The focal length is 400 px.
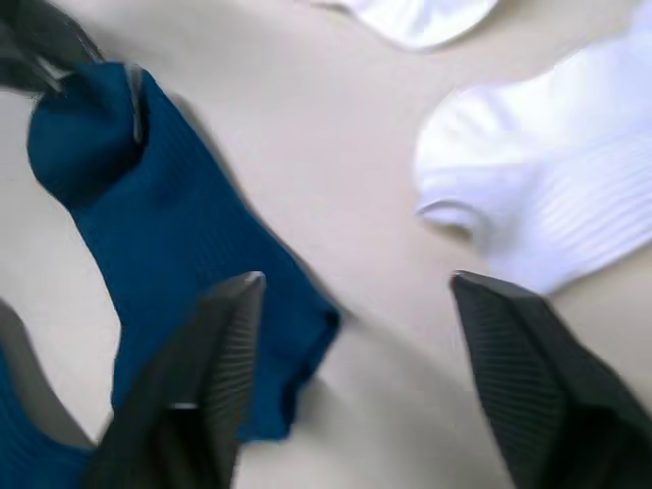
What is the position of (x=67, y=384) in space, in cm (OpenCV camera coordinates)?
(-11.4, 6.2, 17.4)

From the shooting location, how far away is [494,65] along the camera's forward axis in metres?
0.20

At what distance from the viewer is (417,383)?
0.14 meters

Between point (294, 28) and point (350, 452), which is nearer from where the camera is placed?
point (350, 452)

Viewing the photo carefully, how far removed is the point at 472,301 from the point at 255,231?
0.11 metres

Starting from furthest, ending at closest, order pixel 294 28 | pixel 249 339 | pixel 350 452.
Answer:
pixel 294 28, pixel 350 452, pixel 249 339

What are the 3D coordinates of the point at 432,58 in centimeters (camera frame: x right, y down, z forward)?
(5.7, -9.8, 21.0)

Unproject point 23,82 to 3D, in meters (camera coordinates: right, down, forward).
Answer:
(-0.156, -0.084, 0.203)

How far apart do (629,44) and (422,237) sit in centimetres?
14.2

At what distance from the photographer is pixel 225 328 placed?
72 mm

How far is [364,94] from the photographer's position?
208 millimetres

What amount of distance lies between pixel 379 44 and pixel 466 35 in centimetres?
4.6

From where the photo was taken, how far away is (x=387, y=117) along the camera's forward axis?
0.20 metres

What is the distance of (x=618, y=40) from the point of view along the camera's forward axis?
19.2 centimetres

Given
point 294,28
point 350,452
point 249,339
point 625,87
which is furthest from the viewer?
point 294,28

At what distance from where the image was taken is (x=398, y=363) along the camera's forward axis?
15.1 centimetres

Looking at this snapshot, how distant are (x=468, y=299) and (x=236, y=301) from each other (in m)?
0.06

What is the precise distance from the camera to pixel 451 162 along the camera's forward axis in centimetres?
18.0

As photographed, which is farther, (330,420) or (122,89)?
(122,89)

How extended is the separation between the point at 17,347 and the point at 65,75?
0.14m

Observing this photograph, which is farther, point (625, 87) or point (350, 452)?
point (625, 87)

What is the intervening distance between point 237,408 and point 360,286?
0.10 m

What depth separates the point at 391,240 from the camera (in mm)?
172
